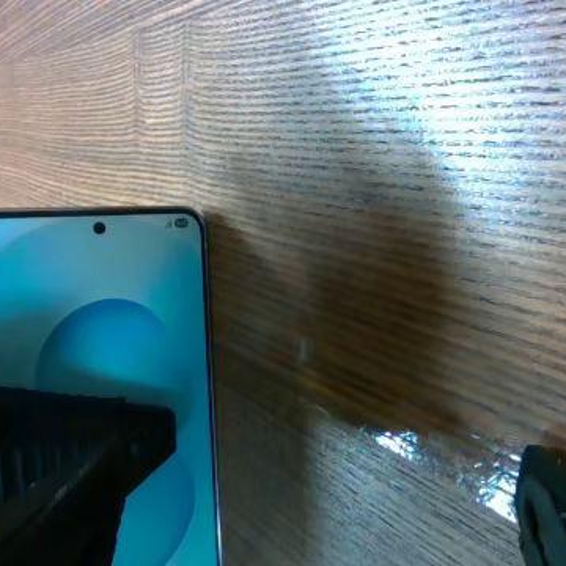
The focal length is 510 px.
end effector approach offset of the phone seen at column 82, row 290	4.8 cm
lateral gap from the gripper to the phone seen at column 82, row 290	left: 6.3 cm
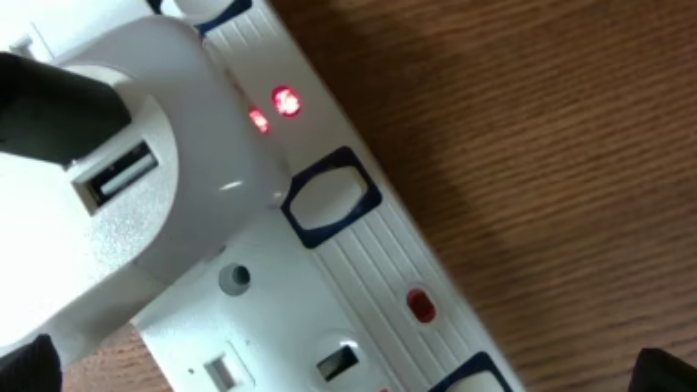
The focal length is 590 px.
end effector approach offset of the white plug seen at column 52, row 245	1.4 cm
lateral gap from the gripper to the white plug seen at column 52, row 245	left: 5.0 cm
